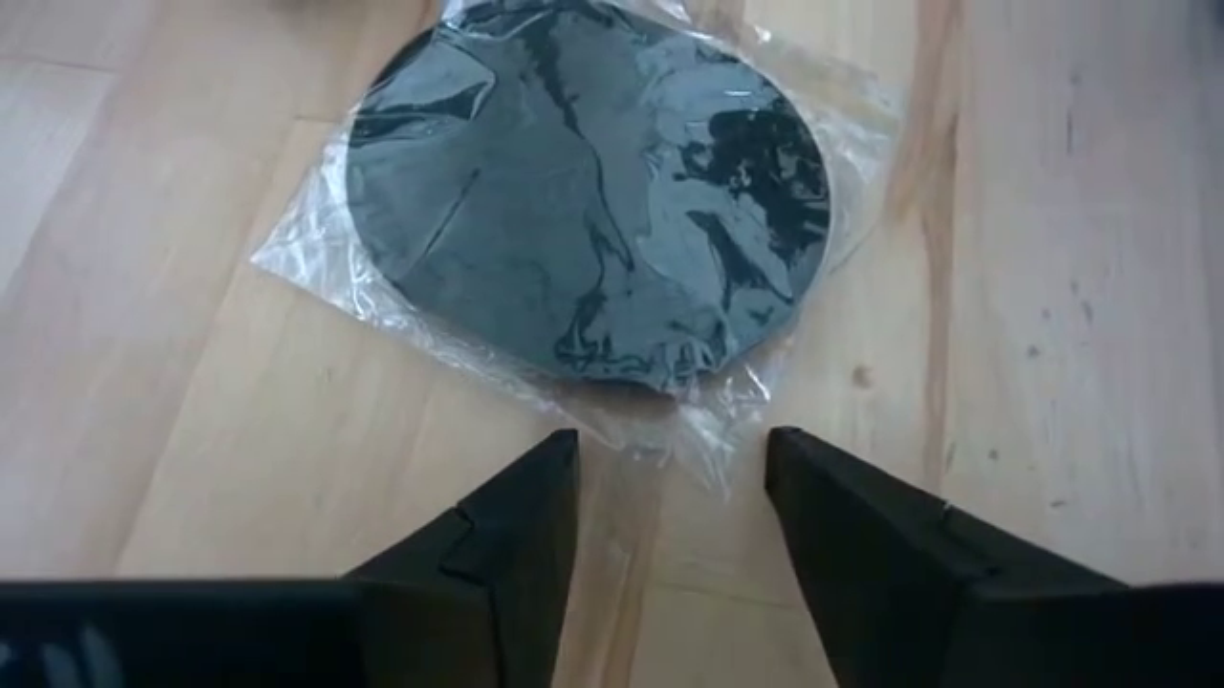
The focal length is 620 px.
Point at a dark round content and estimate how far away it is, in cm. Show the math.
Location: (588, 182)
Endpoints: (369, 92), (805, 287)
Apparent size = sqrt((805 - 369)**2 + (287 - 92)**2) = 478 px
True size ~ 8.8 cm
Depth = focal length * true size / apparent size = 620 * 8.8 / 478 = 11.4 cm
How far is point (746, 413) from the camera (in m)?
0.10
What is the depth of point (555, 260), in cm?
10.6
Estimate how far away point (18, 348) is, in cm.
11.1
